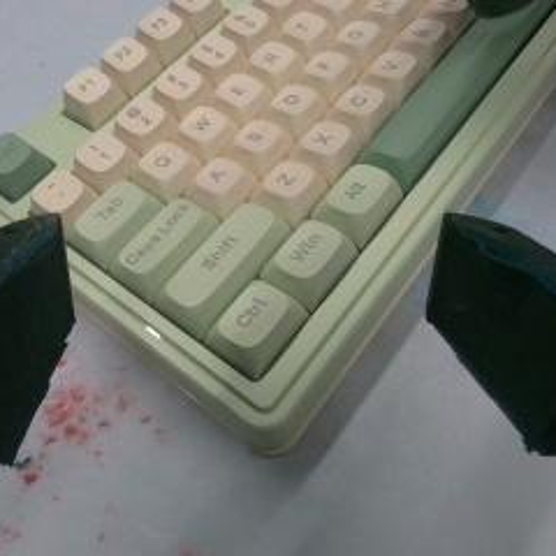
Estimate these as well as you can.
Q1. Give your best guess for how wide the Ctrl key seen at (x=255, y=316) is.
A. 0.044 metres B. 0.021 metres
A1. B.

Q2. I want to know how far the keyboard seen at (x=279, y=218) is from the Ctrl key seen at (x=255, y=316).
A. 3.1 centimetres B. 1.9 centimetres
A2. A.

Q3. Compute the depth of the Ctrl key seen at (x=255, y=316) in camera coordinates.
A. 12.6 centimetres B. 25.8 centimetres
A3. A.

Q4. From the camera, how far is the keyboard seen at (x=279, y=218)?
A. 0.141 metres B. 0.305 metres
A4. A.

